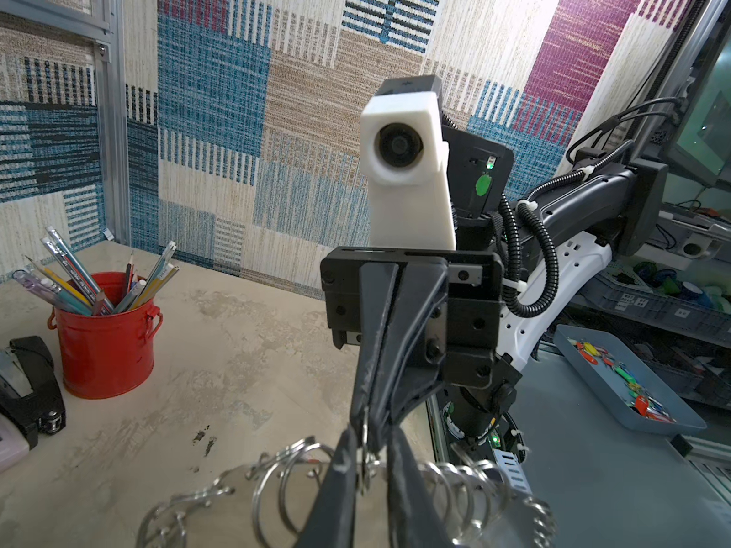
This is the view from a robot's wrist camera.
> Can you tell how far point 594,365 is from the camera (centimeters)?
Around 75.8 centimeters.
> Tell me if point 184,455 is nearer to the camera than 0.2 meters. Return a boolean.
false
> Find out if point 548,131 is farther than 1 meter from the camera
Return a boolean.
false
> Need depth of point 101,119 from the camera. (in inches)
24.2 inches, roughly.
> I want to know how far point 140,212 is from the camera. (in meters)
That's 0.716 meters.
